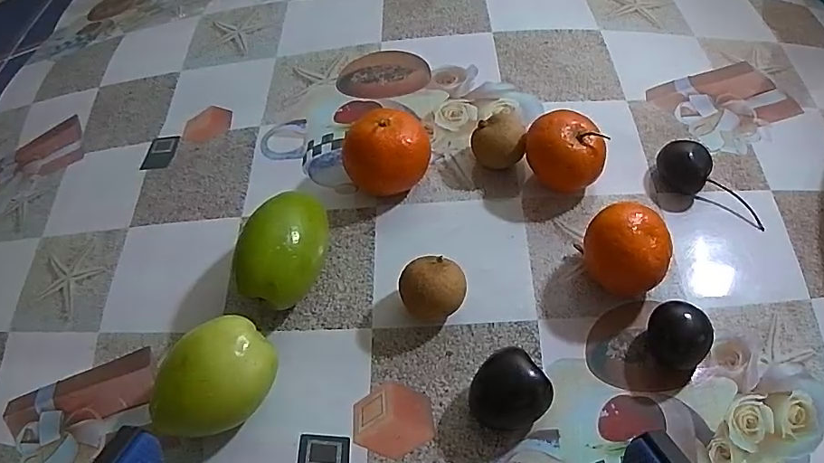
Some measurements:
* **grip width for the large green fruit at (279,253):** 0.035 m
